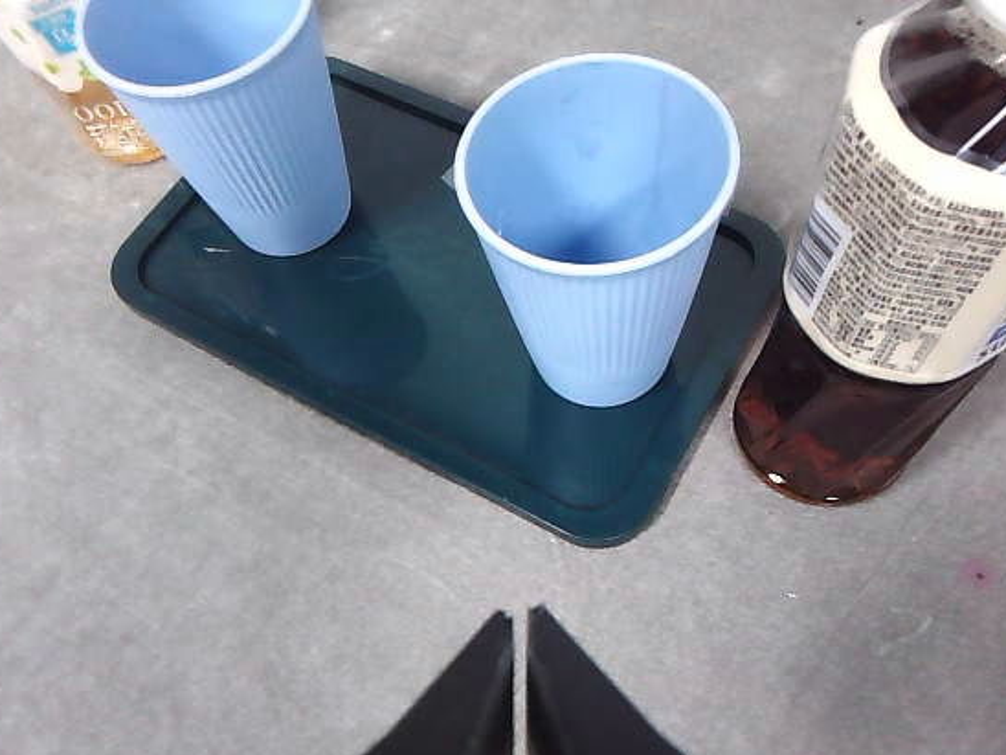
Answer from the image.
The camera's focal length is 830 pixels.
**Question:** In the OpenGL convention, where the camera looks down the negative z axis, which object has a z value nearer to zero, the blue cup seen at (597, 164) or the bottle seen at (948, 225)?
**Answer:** The bottle

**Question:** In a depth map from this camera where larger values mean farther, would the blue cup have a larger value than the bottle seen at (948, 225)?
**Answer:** Yes

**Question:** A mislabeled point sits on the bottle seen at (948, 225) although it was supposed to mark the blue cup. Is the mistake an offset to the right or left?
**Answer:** Right

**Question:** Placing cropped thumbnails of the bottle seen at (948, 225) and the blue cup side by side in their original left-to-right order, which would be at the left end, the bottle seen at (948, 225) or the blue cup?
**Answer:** The blue cup

